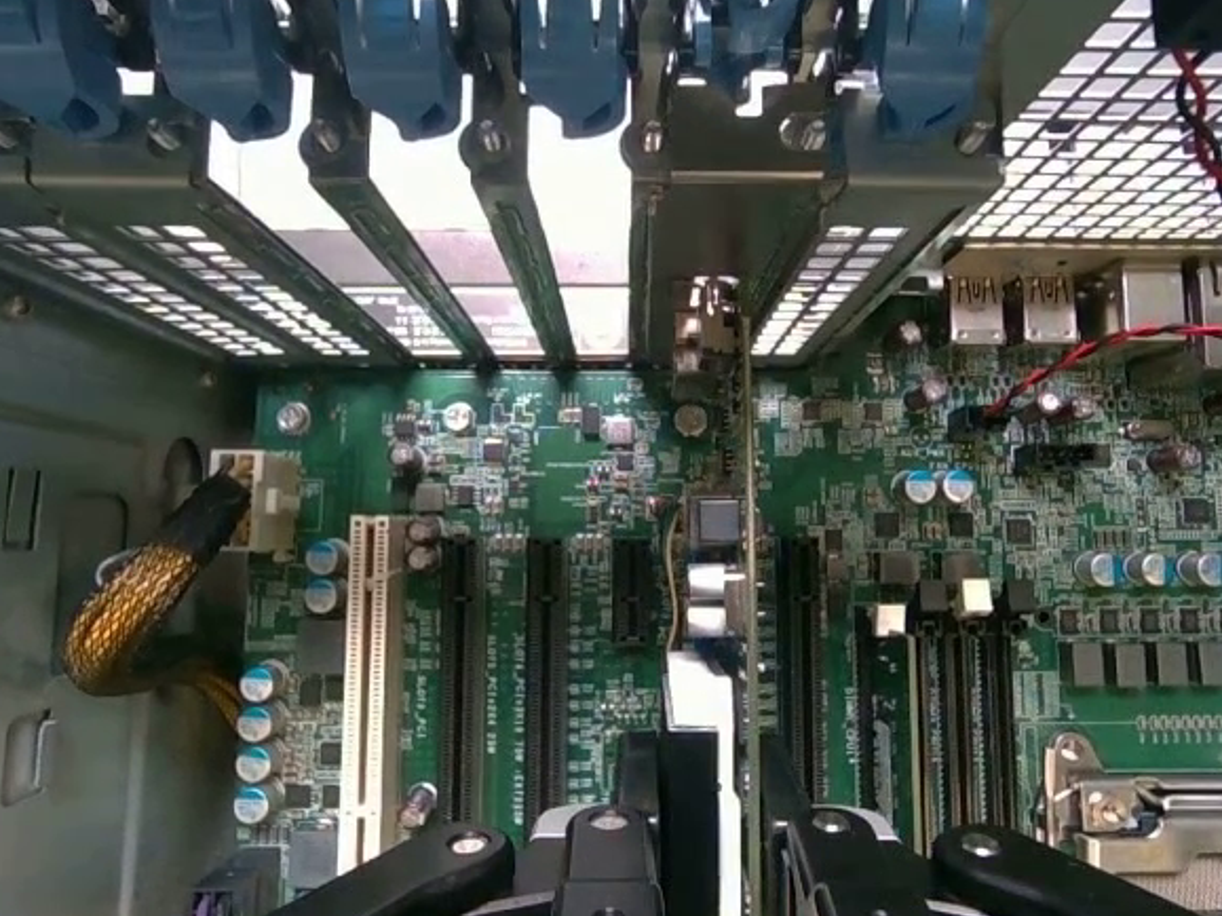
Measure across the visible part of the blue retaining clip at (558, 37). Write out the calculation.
True span: about 1.1 cm
Edges: (522, 40), (621, 32)
Apparent span = sqrt((621 - 522)^2 + (40 - 32)^2) = 99 px
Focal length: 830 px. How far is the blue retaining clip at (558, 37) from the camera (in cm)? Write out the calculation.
Distance from the camera = focal length * true span / apparent span = 830 * 1.1 / 99 = 9.2 cm
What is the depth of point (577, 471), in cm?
21.0
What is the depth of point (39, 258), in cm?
12.9
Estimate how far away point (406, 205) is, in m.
0.116
